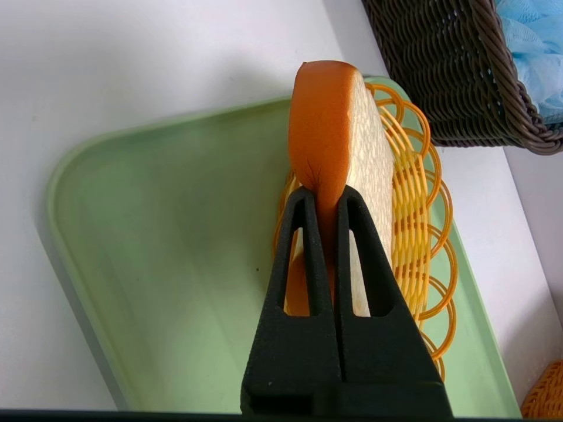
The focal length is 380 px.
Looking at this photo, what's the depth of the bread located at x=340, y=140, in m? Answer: 0.115 m
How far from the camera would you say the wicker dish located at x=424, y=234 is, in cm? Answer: 22.8 cm
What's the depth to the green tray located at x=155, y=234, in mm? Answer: 185 mm
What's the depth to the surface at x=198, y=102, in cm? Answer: 21.2 cm
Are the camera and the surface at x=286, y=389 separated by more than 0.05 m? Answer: yes
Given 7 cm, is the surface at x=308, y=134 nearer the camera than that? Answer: no
